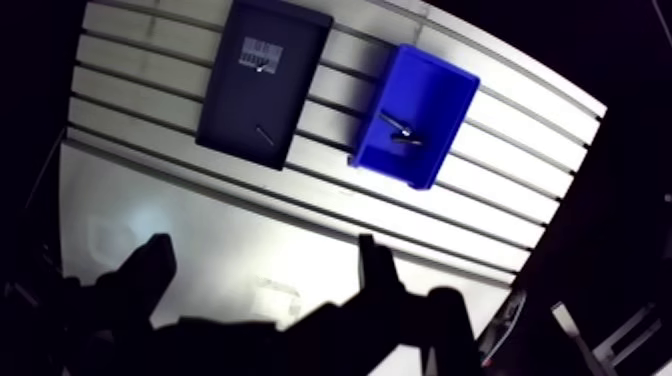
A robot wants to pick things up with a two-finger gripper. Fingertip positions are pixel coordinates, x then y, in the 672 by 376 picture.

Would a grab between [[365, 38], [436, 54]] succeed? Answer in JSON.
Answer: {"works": false, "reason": "finger_hits_object"}

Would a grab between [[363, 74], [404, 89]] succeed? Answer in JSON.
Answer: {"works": true}

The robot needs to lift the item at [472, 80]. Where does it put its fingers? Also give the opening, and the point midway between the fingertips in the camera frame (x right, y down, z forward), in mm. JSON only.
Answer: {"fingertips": [[354, 118], [423, 127]], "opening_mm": 86, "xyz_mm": [70, -92, 457]}

